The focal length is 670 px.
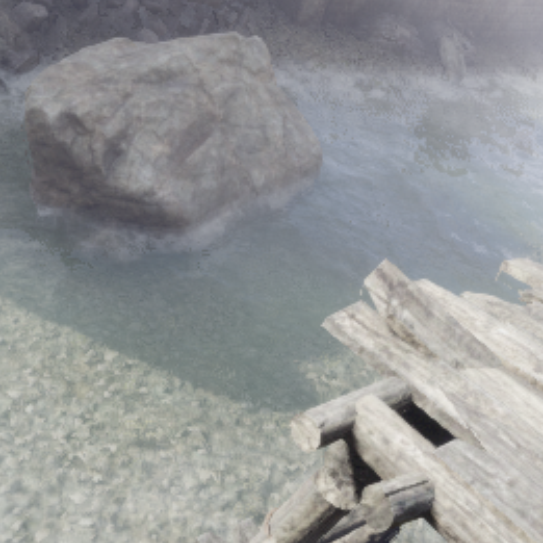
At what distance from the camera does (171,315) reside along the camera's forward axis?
43.0 feet

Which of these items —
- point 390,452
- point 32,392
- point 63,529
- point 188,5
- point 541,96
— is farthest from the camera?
point 541,96

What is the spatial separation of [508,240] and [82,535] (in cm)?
1554

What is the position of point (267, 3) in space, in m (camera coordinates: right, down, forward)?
(-0.20, -10.50, 25.48)

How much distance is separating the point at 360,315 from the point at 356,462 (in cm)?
142

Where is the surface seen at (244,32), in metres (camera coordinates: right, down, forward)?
(-1.00, -8.55, 23.28)

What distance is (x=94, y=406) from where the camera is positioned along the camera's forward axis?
11.0 meters

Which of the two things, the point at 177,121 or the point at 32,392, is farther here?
the point at 177,121

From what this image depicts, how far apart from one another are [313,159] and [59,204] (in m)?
7.40

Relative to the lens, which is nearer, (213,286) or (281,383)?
(281,383)

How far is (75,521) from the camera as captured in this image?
9.40 metres

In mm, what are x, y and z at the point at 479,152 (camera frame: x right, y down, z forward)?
(7514, -4370, 24640)

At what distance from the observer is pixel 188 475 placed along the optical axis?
10581 mm

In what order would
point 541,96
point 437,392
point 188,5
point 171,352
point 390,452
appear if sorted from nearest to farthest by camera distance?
point 390,452 → point 437,392 → point 171,352 → point 188,5 → point 541,96

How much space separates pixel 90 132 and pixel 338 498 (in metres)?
9.24

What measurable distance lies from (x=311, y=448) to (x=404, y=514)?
2.77ft

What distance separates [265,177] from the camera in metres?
16.4

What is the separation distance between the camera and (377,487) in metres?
4.74

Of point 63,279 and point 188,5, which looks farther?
point 188,5

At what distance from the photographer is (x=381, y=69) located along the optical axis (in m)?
26.2

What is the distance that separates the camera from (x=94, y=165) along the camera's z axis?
12.8 metres

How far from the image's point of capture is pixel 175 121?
14.3 meters

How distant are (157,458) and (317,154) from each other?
10.3m
